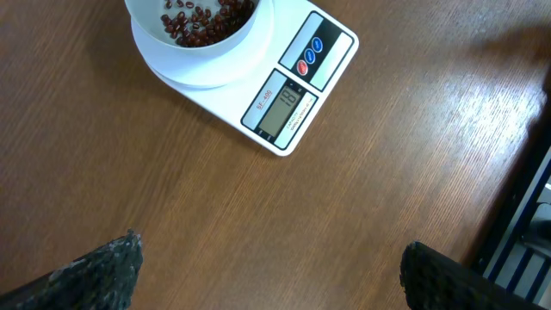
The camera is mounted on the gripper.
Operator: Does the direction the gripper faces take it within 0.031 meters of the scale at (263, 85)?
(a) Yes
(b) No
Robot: a
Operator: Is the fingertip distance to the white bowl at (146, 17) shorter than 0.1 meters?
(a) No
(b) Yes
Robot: a
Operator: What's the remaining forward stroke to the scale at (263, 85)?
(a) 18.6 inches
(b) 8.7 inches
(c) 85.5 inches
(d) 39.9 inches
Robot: b
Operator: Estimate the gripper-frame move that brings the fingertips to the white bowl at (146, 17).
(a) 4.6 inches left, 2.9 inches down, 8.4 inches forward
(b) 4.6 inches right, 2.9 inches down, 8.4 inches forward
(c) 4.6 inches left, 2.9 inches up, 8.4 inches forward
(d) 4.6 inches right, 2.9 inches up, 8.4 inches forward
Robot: c
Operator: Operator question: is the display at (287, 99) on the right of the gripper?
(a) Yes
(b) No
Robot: a
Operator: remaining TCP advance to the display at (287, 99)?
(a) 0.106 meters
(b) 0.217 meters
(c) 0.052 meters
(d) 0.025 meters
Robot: b
